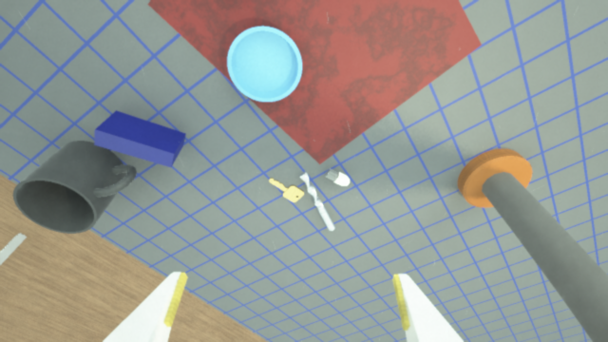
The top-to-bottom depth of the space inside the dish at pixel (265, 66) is 0.011 m.
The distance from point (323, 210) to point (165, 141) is 0.230 m.
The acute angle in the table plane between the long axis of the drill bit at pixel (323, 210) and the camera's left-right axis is 67 degrees.
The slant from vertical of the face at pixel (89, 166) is 0 degrees.
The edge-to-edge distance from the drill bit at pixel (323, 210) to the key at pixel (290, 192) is 0.007 m.
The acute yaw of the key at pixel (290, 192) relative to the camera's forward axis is 47 degrees.
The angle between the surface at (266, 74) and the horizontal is 0 degrees.
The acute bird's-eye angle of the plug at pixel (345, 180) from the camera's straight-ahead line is 56 degrees.
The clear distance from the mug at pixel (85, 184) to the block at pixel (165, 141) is 0.030 m.
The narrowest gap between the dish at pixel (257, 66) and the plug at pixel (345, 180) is 0.120 m.
